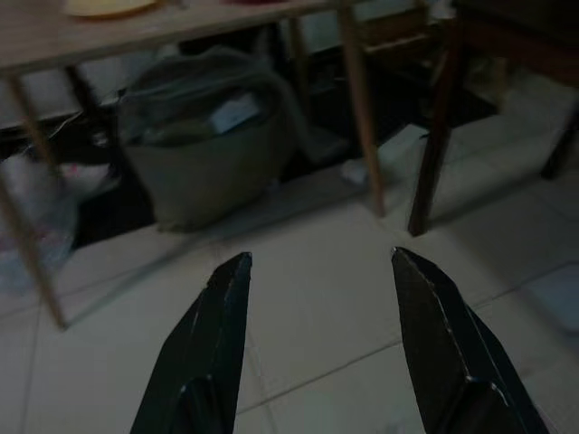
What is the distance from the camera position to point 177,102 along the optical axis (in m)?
1.01

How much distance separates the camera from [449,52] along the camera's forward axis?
81.4cm

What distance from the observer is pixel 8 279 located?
109.8 cm

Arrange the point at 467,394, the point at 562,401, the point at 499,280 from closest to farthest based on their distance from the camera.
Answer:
the point at 467,394
the point at 562,401
the point at 499,280

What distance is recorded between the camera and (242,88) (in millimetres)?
1047

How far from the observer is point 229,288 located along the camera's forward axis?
89 mm

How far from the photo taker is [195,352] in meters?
0.07

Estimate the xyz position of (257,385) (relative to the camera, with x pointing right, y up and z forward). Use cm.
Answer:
(-8.7, -40.8, 87.0)

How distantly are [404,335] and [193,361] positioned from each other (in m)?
0.06

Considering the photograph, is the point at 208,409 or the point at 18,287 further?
the point at 18,287

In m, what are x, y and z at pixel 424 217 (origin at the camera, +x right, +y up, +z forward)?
(0.390, -0.011, 1.099)

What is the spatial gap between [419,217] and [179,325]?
109.2cm

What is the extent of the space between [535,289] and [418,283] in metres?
1.09

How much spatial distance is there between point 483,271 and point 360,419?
538mm

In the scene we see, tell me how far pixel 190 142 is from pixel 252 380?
63.0 centimetres

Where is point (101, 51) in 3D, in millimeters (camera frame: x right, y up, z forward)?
(-348, 294, 664)

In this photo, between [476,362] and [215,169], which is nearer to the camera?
[476,362]

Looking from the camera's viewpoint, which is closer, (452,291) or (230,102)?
(452,291)

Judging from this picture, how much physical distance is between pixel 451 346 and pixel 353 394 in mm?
859

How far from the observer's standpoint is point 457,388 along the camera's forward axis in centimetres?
7.1

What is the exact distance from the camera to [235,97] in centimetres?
100.9

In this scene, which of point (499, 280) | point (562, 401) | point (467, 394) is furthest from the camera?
point (499, 280)

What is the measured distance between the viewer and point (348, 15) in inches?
33.75
